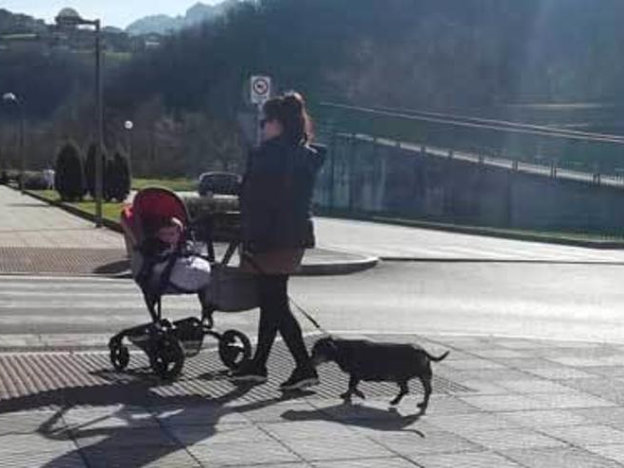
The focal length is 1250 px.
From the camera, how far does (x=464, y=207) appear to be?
57.2 meters

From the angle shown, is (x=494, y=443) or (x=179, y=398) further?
(x=179, y=398)

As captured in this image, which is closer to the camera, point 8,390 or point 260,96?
point 8,390

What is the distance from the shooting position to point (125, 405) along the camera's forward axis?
764 centimetres

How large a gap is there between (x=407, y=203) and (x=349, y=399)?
181 ft

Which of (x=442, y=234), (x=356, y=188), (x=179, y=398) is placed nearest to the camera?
(x=179, y=398)

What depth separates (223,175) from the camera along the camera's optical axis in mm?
59211

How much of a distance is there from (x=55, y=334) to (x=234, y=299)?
3.79 m

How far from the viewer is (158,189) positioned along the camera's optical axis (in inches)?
365

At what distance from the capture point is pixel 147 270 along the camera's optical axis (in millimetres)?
8937

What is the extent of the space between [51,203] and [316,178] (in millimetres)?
43795

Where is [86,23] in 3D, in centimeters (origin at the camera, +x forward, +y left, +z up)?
(3308, 595, 556)

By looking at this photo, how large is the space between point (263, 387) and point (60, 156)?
4578 centimetres

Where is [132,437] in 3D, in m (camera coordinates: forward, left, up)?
(6.66, 0.95, -1.08)

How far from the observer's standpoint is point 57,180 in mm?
53424

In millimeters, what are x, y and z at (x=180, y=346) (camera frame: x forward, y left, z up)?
(8698, 915, -781)

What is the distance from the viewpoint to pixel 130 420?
281 inches

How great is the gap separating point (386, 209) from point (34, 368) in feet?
177

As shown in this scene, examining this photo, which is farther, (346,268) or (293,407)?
(346,268)

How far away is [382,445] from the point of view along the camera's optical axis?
6.62 metres

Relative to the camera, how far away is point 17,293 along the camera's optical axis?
15859 mm

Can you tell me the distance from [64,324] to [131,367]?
3.47m

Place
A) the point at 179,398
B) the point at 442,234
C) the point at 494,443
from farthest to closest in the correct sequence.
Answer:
the point at 442,234, the point at 179,398, the point at 494,443
